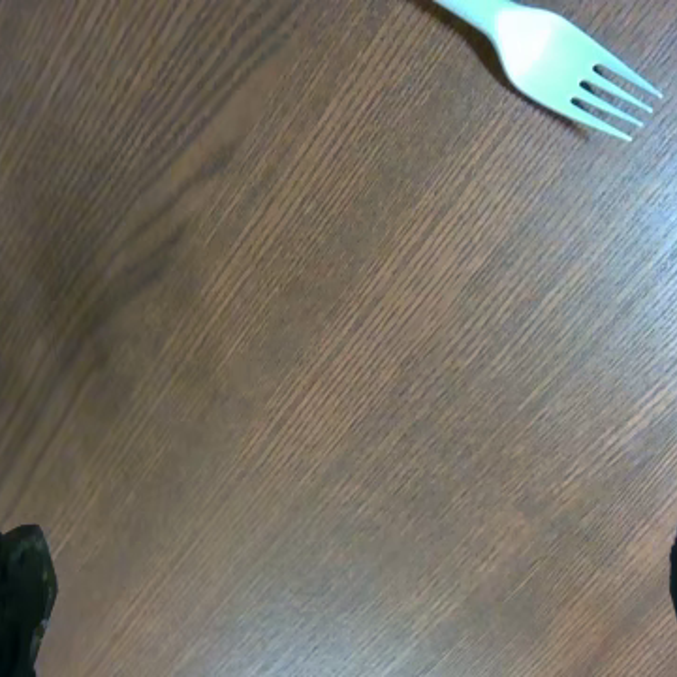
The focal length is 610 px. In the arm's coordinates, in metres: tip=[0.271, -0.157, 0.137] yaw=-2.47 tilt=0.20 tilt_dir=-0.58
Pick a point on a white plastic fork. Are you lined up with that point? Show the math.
White plastic fork: pixel (553, 59)
Going straight down, the gripper lands at: (372, 336)
Gap right in the picture ≈ 0.059 m
Gap up in the picture ≈ 0.099 m
Picture right, in the arm's axes = (cos(yaw), sin(yaw)) = (cos(-2.47), sin(-2.47)) = (-0.783, -0.622)
Picture up, in the arm's axes = (-sin(yaw), cos(yaw)) = (0.622, -0.783)
Move = gap right * picture right + gap up * picture up = 0.059 * (-0.783, -0.622) + 0.099 * (0.622, -0.783) = (0.015, -0.114) m
Target = tip + move = (0.271, -0.157) + (0.015, -0.114) = (0.286, -0.271) m
Distance to move = sqrt(0.015^2 + (-0.114)^2) = 0.115 m
Lined up (within 0.02 m)? 0.115 >= 0.02, so no
